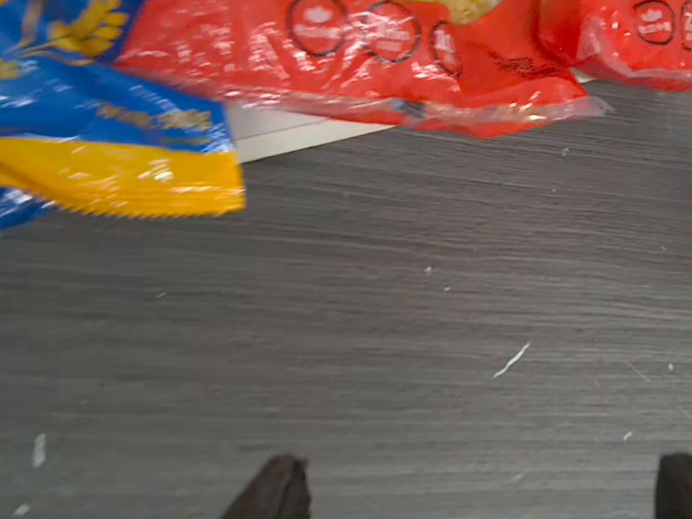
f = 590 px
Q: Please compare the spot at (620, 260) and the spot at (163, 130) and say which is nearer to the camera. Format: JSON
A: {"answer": "spot at (163, 130)"}
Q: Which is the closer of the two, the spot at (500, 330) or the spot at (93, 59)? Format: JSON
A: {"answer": "spot at (93, 59)"}
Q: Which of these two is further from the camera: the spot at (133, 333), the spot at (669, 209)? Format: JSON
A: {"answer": "spot at (669, 209)"}
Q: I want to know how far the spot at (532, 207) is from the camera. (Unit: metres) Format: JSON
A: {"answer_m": 0.311}
